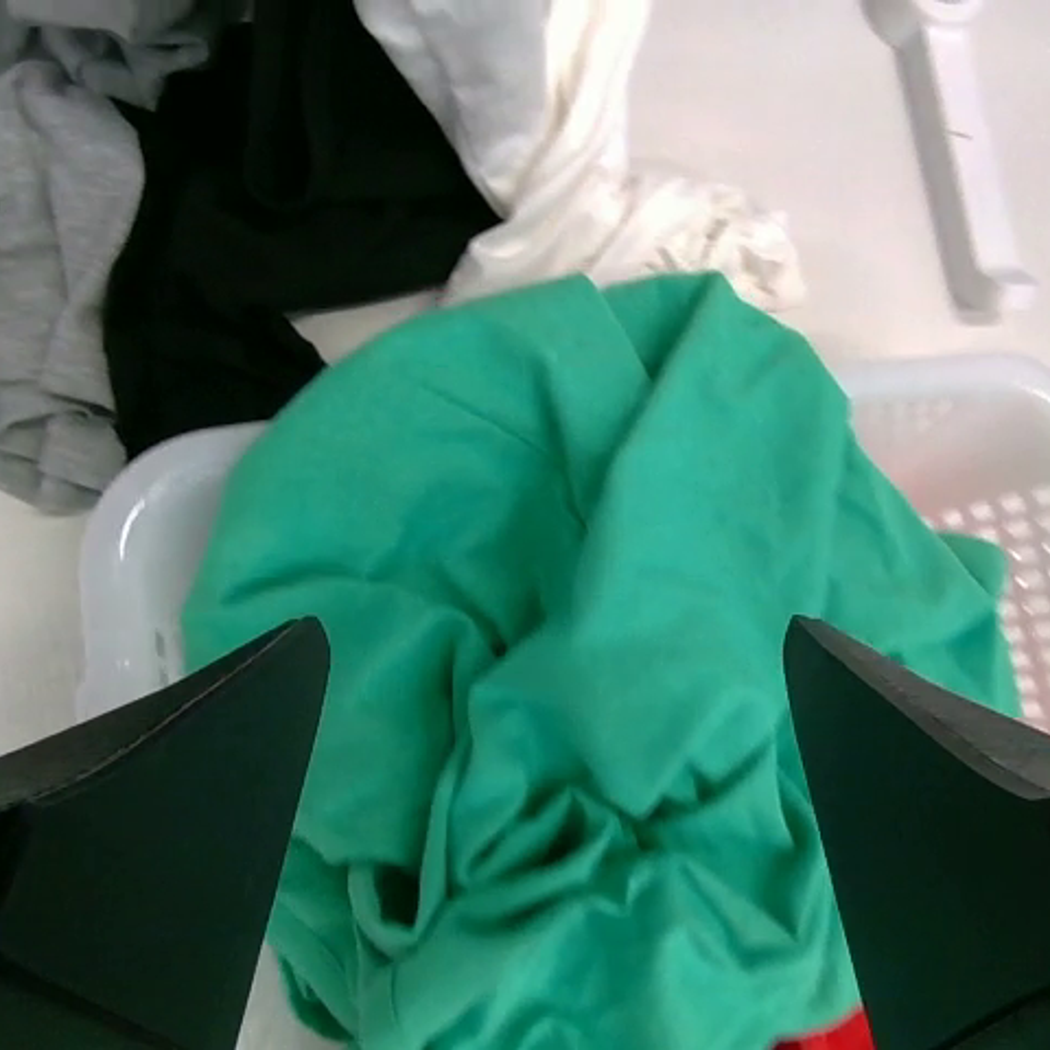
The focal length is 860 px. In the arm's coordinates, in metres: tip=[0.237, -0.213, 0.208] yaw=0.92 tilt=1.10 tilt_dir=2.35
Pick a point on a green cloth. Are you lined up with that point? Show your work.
Green cloth: at (554, 515)
Where the gripper would land if it went straight down: (475, 660)
Error right in the image: about 0.022 m
Error up in the image: about 0.041 m
Image right, in the arm's axes = (cos(yaw), sin(yaw)) = (cos(0.92), sin(0.92)) = (0.606, 0.796)
Image up, in the arm's axes = (-sin(yaw), cos(yaw)) = (-0.796, 0.606)
Move = error right * image right + error up * image up = 0.022 * (0.606, 0.796) + 0.041 * (-0.796, 0.606) = (-0.019, 0.042) m
Goal = tip + move = (0.237, -0.213) + (-0.019, 0.042) = (0.218, -0.171) m
Length of the move = sqrt((-0.019)^2 + 0.042^2) = 0.046 m
Lined up (within 0.02 m)? 0.046 >= 0.02, so no
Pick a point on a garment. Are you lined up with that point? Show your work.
Garment: at (307, 187)
Where the gripper would land if it went straight down: (475, 660)
Error right in the image: about -0.053 m
Error up in the image: about 0.166 m
Image right, in the arm's axes = (cos(yaw), sin(yaw)) = (cos(0.92), sin(0.92)) = (0.606, 0.796)
Image up, in the arm's axes = (-sin(yaw), cos(yaw)) = (-0.796, 0.606)
Move = error right * image right + error up * image up = -0.053 * (0.606, 0.796) + 0.166 * (-0.796, 0.606) = (-0.164, 0.058) m
Goal = tip + move = (0.237, -0.213) + (-0.164, 0.058) = (0.073, -0.155) m
Length of the move = sqrt((-0.164)^2 + 0.058^2) = 0.174 m
Lined up (within 0.02 m)? 0.174 >= 0.02, so no
